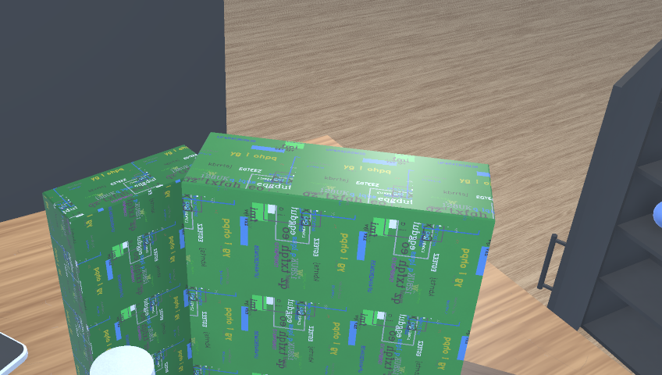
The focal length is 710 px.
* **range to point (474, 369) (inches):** 20.4
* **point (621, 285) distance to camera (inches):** 66.7
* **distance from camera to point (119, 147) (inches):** 42.7
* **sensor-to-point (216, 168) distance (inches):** 14.6
